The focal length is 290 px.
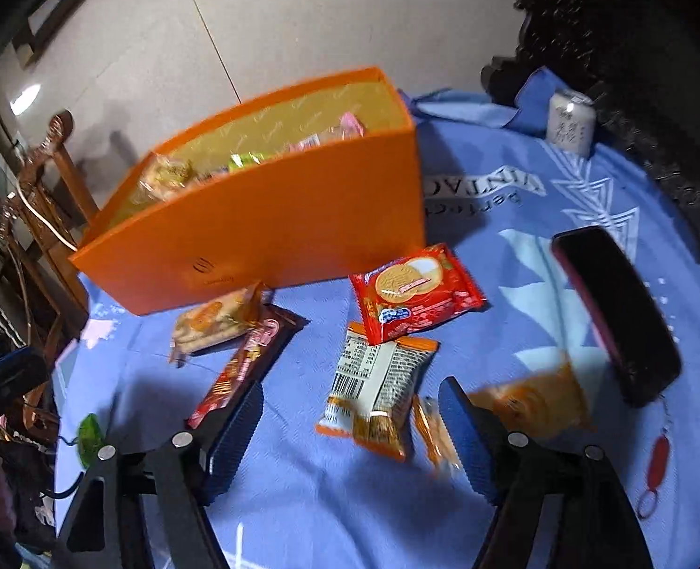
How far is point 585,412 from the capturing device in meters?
0.125

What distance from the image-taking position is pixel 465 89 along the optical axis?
364mm

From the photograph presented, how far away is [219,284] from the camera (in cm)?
23.4

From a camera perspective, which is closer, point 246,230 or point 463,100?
point 246,230

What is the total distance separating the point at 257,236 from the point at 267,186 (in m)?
0.043

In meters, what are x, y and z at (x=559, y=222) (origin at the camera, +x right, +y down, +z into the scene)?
(0.194, -0.062, 0.214)

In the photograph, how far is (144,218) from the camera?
0.546 ft

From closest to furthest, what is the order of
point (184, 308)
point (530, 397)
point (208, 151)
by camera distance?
point (530, 397)
point (184, 308)
point (208, 151)

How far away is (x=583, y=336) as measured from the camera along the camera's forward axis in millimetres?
154

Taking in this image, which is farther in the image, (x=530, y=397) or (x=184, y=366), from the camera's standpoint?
(x=184, y=366)

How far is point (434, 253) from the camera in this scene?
19.9 cm

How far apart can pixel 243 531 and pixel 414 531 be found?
113 millimetres

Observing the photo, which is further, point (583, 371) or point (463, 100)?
point (463, 100)

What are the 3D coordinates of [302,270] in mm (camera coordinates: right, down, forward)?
(-37, -11, 225)

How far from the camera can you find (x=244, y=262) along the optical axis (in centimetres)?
21.3

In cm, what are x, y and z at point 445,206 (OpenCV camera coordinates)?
(9.1, -7.6, 26.0)

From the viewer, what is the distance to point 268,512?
0.138m

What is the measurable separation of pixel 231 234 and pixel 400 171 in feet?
0.393

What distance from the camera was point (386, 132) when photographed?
137 mm

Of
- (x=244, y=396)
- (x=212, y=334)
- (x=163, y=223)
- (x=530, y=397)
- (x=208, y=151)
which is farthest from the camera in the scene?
(x=208, y=151)

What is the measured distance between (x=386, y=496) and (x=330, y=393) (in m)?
0.073

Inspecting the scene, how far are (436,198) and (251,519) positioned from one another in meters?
0.313

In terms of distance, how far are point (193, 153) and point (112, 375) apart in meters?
0.310
